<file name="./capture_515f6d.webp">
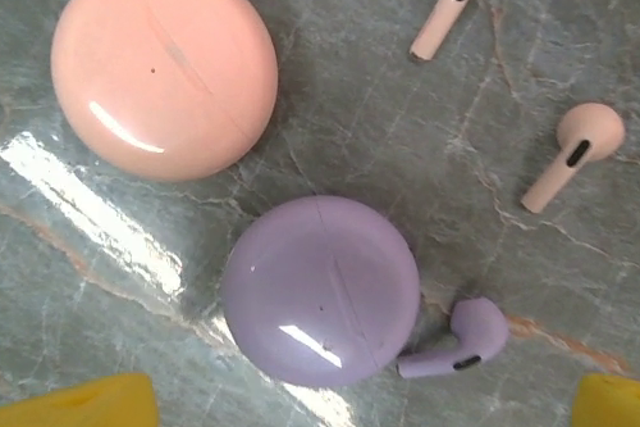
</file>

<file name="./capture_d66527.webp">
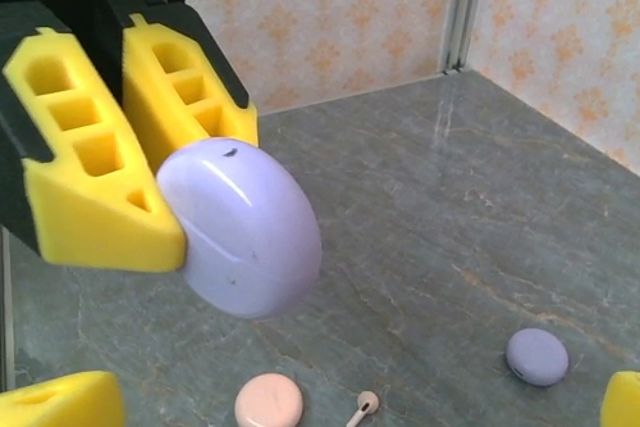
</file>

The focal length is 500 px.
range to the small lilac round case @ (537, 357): 40.4 cm
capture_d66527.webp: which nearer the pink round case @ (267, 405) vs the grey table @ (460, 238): the pink round case
